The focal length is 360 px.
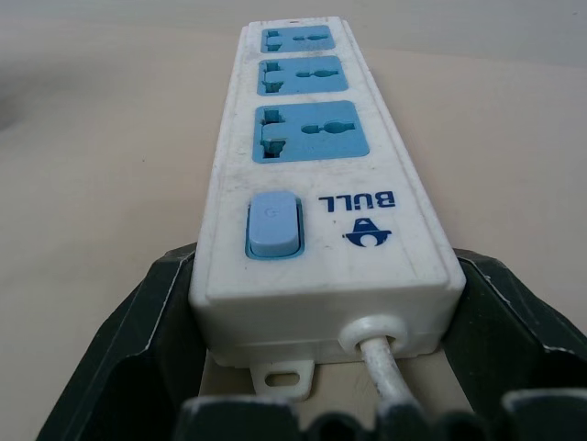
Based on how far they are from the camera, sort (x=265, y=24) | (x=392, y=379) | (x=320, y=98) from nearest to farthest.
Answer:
1. (x=392, y=379)
2. (x=320, y=98)
3. (x=265, y=24)

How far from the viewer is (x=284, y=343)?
80mm

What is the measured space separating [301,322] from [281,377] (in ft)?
0.07

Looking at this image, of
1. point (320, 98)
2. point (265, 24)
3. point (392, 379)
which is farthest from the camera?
point (265, 24)

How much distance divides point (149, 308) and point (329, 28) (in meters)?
0.17

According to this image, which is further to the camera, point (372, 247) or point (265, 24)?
point (265, 24)

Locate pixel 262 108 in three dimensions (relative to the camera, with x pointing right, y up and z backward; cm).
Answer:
(-0.9, 3.7, -12.2)

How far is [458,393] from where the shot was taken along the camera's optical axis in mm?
90

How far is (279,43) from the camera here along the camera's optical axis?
0.16 meters

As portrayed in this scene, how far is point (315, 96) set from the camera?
0.13m

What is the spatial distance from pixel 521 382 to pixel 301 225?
0.05m

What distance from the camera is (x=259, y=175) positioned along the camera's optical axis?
0.10m

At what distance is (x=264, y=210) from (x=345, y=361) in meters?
0.04

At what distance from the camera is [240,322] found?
0.07 meters

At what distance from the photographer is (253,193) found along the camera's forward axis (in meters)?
0.09

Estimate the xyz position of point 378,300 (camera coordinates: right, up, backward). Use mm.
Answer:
(18, -16, -71)

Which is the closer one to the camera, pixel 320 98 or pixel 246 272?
pixel 246 272

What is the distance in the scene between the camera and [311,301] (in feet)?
0.23

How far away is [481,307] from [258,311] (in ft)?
0.14

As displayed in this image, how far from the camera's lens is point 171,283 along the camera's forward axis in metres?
0.07

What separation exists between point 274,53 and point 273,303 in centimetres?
12.3

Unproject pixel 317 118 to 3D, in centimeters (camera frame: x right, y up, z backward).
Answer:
(0.9, 3.3, -11.5)
